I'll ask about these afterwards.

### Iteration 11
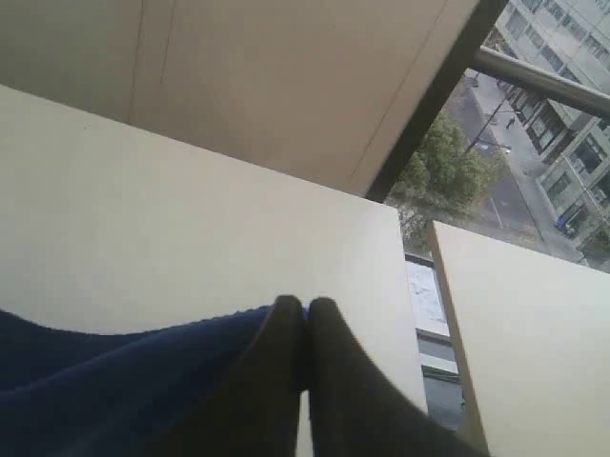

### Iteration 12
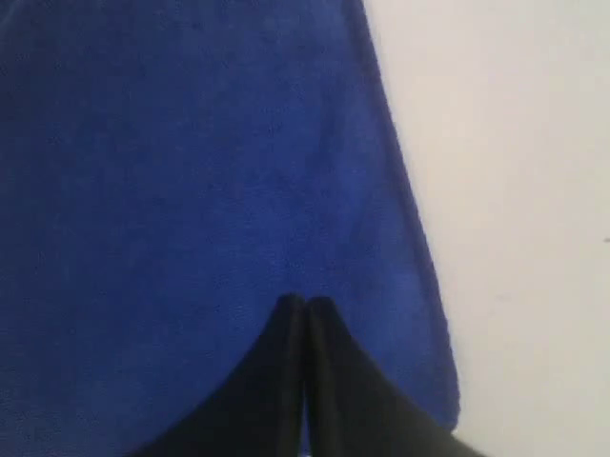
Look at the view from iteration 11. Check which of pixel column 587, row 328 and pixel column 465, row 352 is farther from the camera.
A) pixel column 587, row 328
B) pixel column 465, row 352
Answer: A
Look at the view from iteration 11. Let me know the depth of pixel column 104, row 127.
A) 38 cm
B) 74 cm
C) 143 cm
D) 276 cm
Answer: B
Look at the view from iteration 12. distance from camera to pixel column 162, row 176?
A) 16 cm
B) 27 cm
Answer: A
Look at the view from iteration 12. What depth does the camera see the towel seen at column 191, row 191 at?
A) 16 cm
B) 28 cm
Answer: A
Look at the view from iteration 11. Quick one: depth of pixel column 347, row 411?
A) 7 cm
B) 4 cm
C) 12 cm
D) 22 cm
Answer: A
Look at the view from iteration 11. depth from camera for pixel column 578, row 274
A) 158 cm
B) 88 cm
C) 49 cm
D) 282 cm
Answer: B
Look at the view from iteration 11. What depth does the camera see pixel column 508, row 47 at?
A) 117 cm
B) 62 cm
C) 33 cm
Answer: A
